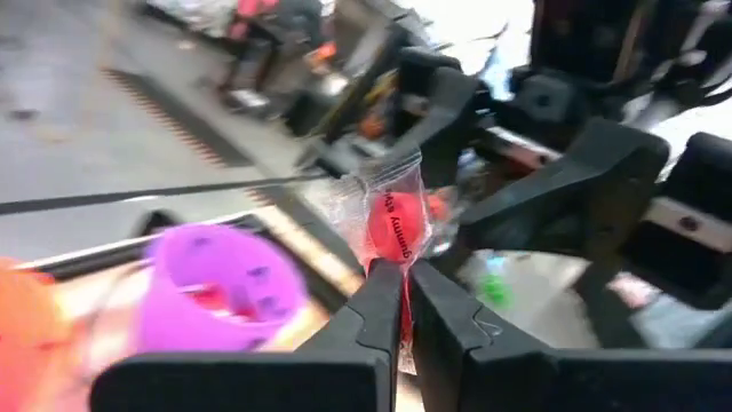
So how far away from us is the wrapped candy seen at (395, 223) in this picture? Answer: About 0.1 metres from the camera.
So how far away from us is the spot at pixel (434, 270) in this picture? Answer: About 0.1 metres from the camera.
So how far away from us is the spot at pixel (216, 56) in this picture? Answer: About 5.1 metres from the camera.
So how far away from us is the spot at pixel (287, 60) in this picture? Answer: About 4.6 metres from the camera.
